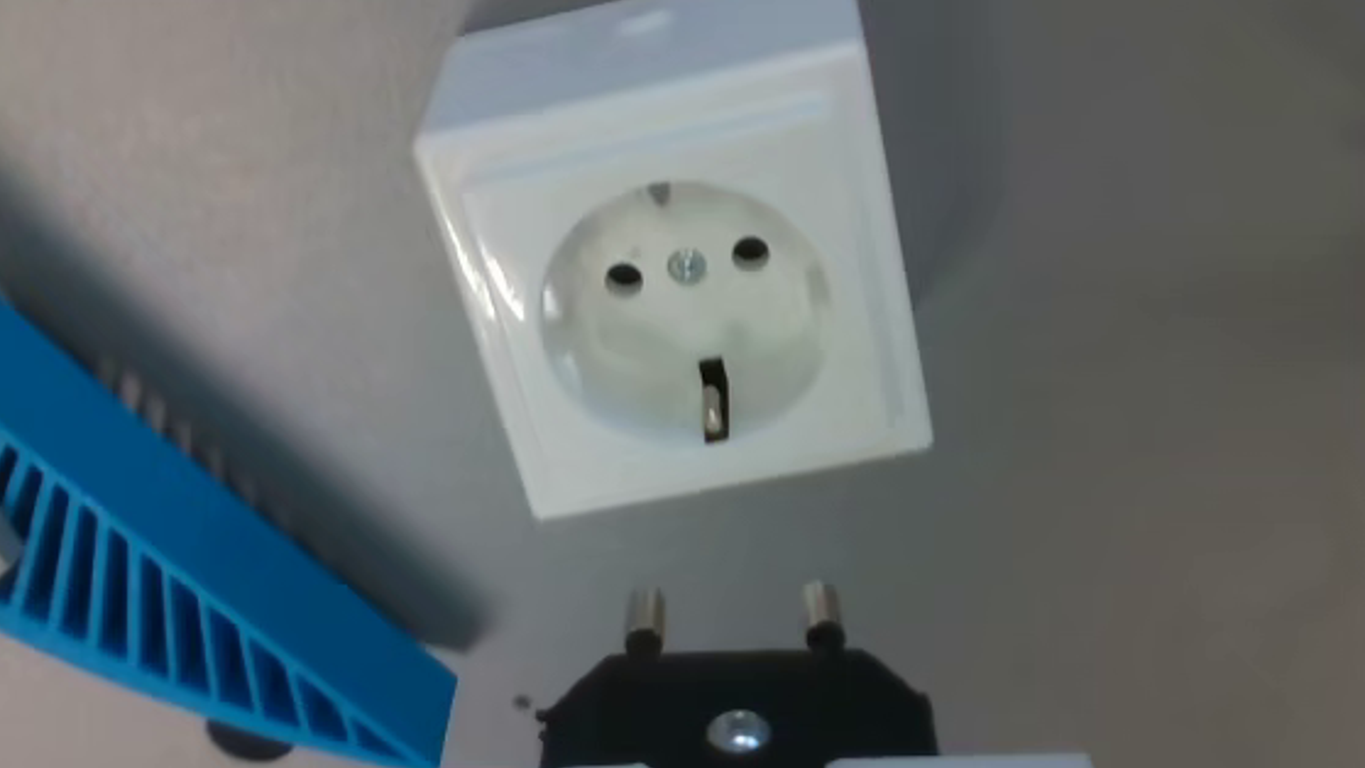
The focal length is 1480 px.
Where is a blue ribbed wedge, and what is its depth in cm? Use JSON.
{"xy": [152, 583], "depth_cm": 25.0}
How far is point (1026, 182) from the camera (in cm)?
24.4
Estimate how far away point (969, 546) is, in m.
0.28
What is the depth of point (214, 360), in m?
0.26
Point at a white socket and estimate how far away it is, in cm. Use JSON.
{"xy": [654, 169], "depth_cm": 18.9}
